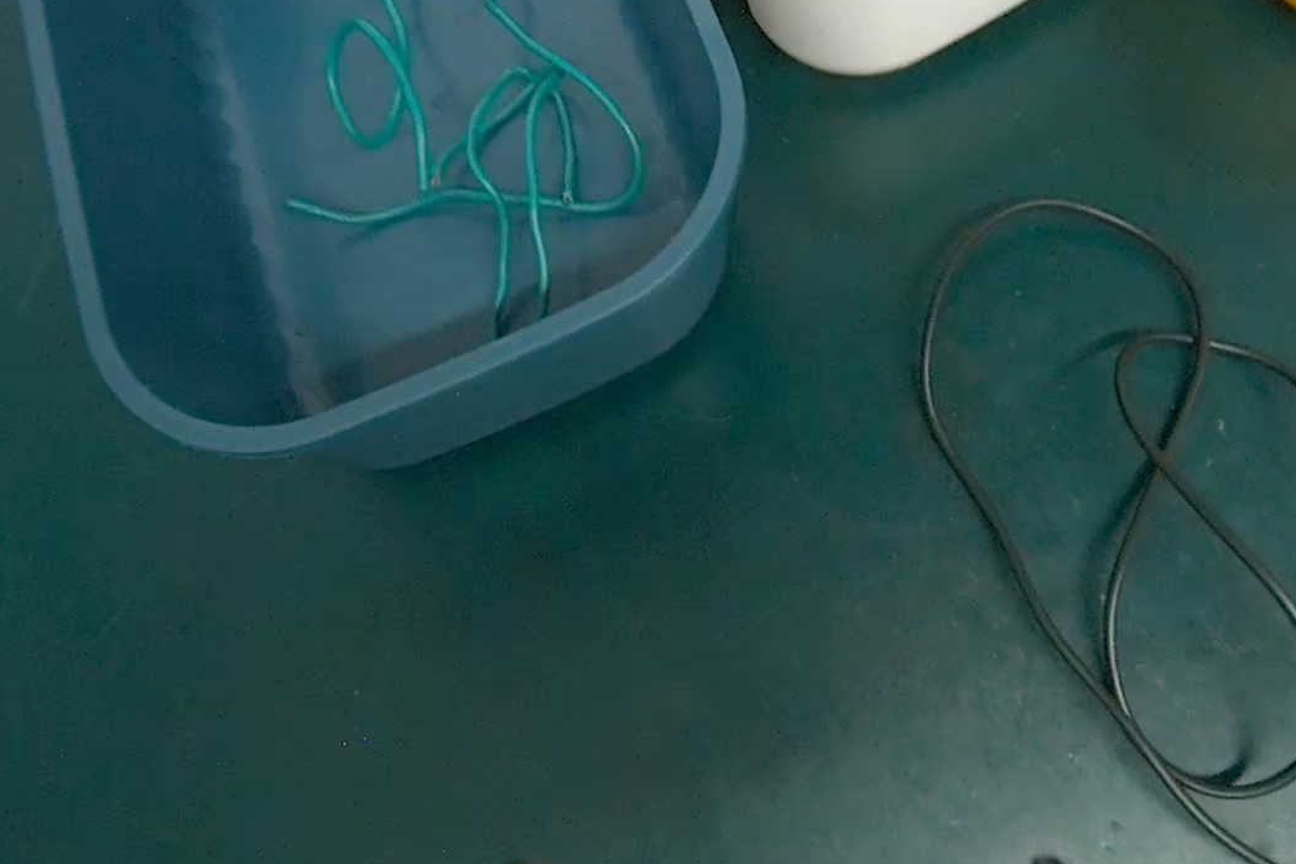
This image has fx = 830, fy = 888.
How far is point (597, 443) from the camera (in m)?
0.25
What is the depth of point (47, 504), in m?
0.25
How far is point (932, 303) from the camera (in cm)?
25.2
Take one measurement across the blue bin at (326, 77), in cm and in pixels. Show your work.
Physical size ≈ 16.9 cm
Edge pixels: (43, 128), (712, 10)
Size in the image = √((712 − 43)² + (128 − 10)²) = 679 px
